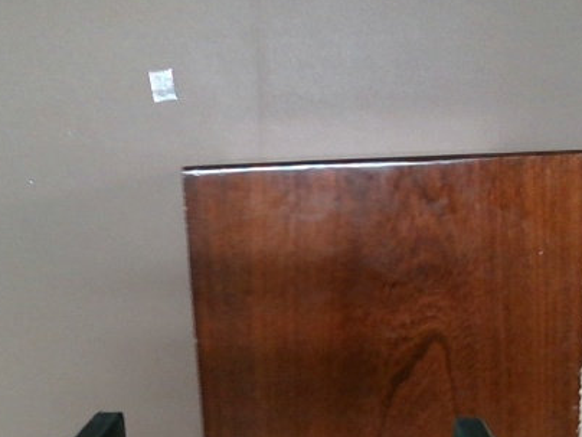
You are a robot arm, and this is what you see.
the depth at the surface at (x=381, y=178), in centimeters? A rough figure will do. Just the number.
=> 35
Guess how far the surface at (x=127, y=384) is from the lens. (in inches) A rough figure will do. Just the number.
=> 23
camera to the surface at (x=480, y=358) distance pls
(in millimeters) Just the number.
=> 360
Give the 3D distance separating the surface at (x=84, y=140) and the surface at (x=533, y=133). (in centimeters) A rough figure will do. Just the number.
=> 44
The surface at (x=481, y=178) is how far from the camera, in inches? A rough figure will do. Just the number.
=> 14
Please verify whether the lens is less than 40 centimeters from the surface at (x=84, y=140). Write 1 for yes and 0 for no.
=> 0
